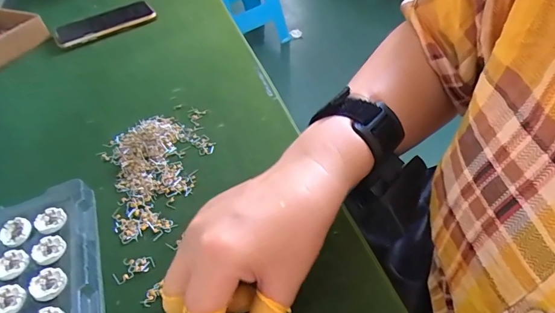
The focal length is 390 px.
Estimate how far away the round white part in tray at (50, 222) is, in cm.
31.5
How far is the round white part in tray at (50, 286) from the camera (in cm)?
27.2
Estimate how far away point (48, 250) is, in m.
0.292
